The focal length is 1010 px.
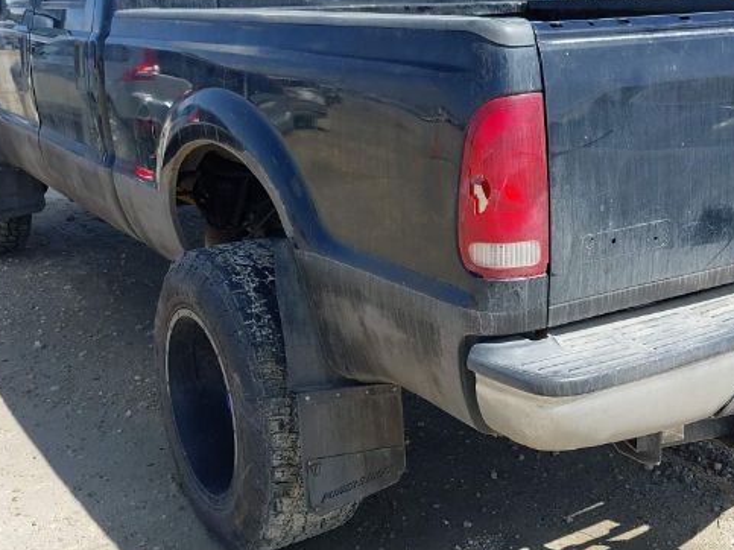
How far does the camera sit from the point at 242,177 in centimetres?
368

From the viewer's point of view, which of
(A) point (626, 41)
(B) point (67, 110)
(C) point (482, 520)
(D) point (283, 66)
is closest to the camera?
(A) point (626, 41)

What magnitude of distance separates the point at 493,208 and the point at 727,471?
186 centimetres

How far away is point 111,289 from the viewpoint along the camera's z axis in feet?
19.0

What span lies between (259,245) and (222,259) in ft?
0.37

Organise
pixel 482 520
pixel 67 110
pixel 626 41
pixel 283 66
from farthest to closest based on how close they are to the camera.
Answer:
pixel 67 110 → pixel 482 520 → pixel 283 66 → pixel 626 41

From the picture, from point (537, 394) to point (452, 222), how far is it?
0.41m

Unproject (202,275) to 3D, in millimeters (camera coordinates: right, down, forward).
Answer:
(-473, -1, 3013)

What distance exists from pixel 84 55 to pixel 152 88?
0.67 meters

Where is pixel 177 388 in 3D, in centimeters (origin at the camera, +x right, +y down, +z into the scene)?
(-62, 37, 343)

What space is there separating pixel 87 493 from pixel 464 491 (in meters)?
1.30

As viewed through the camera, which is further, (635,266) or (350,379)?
(350,379)

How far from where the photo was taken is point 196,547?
3.31 m

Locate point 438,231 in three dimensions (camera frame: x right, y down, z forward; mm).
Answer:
(160, -97, 2251)

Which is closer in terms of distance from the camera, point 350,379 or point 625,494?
point 350,379

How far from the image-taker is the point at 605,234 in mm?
2222

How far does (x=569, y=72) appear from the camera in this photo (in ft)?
6.94

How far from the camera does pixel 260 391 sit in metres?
2.80

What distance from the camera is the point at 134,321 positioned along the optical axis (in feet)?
17.4

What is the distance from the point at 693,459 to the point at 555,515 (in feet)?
2.03

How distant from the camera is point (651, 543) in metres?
3.14

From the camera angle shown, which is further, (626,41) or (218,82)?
(218,82)

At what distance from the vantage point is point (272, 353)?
2836mm
